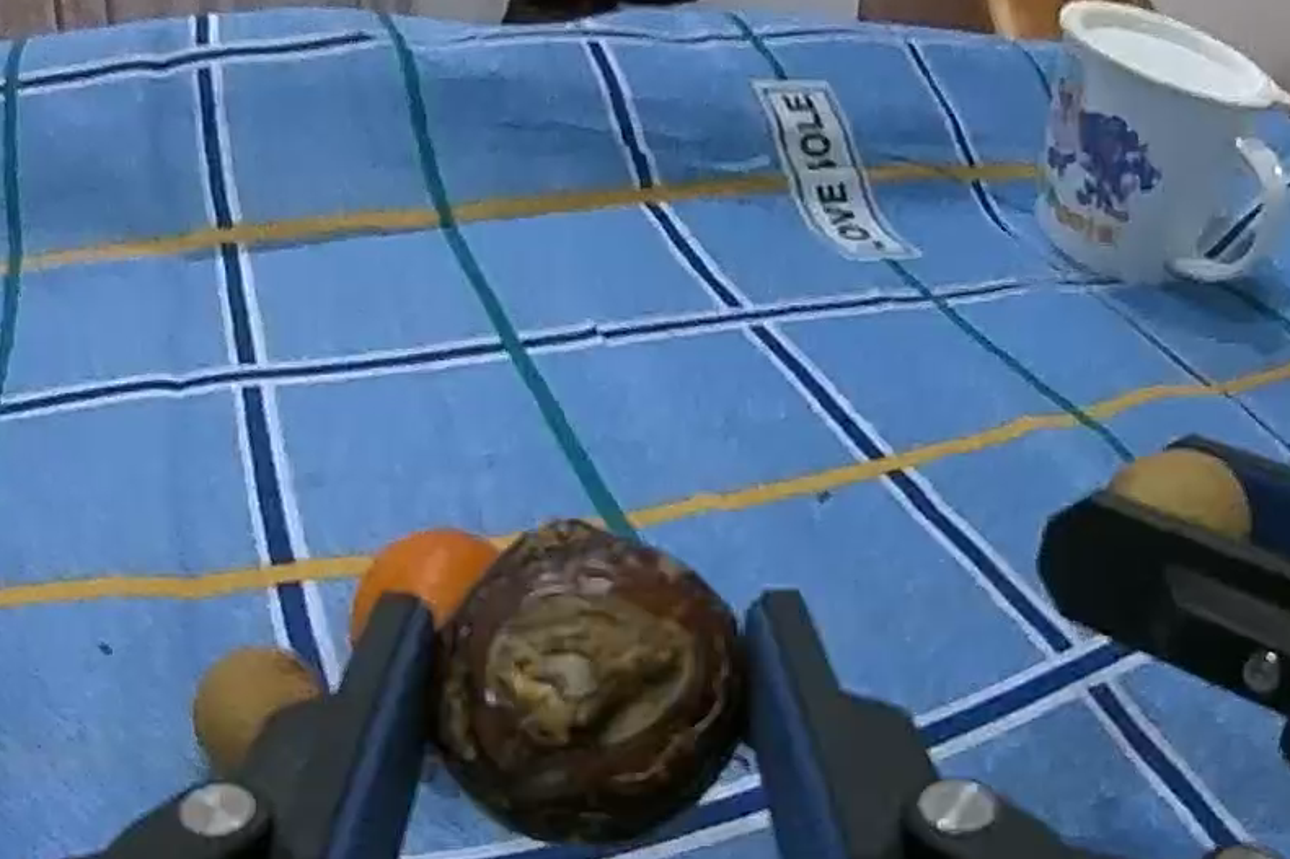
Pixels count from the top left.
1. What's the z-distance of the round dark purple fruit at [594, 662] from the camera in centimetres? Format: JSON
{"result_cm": 10.4}
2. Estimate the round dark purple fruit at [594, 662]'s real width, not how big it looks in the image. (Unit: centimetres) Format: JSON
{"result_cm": 3.5}
